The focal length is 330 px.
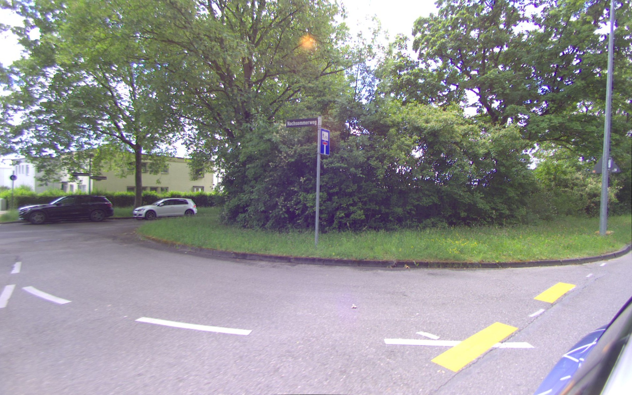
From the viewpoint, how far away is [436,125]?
994 cm

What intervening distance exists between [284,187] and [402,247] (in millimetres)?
4489

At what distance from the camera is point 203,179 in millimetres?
42243

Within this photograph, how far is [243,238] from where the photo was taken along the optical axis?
9865mm

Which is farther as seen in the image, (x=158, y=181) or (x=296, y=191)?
(x=158, y=181)

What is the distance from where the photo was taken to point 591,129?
14525 mm

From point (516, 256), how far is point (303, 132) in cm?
624

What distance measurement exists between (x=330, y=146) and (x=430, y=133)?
3.16m

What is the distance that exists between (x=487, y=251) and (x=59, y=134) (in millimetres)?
22199

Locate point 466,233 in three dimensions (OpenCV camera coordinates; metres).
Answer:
(4.58, 1.12, 9.68)

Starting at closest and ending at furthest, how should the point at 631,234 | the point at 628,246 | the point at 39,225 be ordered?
1. the point at 628,246
2. the point at 631,234
3. the point at 39,225

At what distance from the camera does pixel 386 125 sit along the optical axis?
10681 mm

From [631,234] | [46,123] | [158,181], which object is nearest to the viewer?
[631,234]

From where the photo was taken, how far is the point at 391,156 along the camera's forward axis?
9.51 meters

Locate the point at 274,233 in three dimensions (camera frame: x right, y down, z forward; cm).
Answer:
(-111, 113, 959)

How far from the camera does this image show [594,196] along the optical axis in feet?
64.3

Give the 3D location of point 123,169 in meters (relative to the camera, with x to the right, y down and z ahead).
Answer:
(-19.77, -2.46, 34.28)

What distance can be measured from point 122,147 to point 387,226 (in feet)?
87.9

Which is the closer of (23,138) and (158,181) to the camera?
(23,138)

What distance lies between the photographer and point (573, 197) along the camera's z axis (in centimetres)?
1731

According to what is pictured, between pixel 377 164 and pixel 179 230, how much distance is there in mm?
6915

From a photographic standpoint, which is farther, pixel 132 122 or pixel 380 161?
pixel 132 122

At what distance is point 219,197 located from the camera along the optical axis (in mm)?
14711
